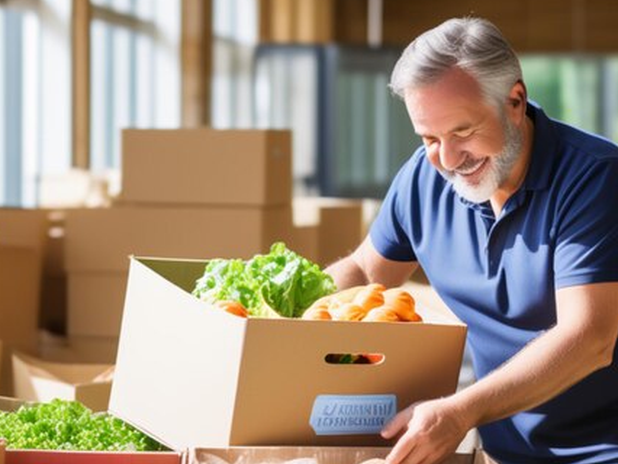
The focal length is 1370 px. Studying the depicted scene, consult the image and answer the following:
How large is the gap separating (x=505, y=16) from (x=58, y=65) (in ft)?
31.0

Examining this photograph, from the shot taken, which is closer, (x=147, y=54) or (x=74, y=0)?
(x=74, y=0)

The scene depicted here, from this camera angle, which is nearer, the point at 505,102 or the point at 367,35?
the point at 505,102

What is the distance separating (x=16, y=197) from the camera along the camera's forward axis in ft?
24.5

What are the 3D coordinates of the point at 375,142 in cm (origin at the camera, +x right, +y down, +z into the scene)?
(61, -83, 1282)

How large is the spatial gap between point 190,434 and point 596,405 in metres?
0.65

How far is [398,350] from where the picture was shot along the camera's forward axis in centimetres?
191

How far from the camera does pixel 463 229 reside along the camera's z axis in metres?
2.22

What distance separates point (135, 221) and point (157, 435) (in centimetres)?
217

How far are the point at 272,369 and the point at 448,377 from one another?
274 mm

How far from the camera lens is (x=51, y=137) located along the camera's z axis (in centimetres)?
793

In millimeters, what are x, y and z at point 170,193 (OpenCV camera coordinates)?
(-420, -117, 4155)

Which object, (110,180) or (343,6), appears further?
(343,6)

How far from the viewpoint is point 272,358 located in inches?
73.5

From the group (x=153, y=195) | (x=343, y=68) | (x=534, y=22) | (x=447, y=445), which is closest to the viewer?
(x=447, y=445)

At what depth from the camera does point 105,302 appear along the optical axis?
4.30m

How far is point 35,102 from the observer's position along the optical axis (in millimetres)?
7732

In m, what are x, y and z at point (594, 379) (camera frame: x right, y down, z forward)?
(0.45, 0.23, 2.16)

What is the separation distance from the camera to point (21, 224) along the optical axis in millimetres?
4280

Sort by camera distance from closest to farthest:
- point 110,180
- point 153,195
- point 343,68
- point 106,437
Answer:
point 106,437
point 153,195
point 110,180
point 343,68

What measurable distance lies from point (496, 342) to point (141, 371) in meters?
0.57

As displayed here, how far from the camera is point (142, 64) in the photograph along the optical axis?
9968 millimetres

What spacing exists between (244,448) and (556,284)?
0.53 meters
